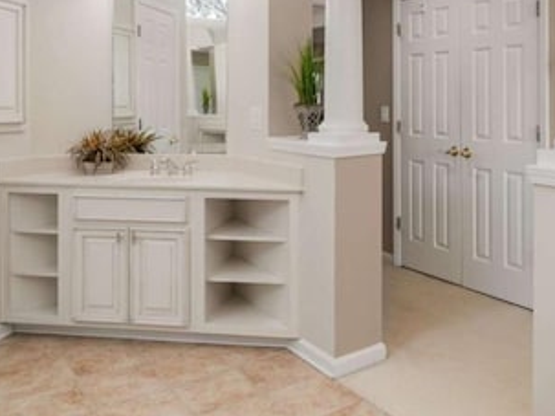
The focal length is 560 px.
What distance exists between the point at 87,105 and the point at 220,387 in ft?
6.13

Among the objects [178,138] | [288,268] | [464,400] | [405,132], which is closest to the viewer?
[464,400]

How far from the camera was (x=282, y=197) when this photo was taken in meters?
2.81

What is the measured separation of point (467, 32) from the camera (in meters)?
3.52

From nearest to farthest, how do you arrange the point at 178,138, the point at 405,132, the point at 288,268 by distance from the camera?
the point at 288,268, the point at 178,138, the point at 405,132

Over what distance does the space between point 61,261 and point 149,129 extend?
35.4 inches

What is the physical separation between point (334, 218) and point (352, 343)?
0.61m

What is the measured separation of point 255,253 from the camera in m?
3.18

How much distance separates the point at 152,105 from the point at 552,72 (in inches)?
94.3

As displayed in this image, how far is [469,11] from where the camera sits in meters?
3.48

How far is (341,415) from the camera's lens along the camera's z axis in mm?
2357

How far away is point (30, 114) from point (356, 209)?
195 cm

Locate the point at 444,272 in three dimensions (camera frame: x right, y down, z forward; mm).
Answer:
(1197, 450, 3979)

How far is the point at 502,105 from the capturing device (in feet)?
11.0

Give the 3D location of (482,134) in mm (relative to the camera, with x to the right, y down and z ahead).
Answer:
(1349, -479, 3523)

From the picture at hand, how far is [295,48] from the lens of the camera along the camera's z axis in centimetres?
298

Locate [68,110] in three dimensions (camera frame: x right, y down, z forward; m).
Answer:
(-1.20, -0.59, 3.47)

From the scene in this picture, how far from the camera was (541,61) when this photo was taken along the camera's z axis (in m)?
3.08

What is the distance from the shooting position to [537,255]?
5.48ft

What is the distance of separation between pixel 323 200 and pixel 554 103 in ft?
5.13

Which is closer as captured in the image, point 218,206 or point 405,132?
point 218,206

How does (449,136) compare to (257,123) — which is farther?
(449,136)
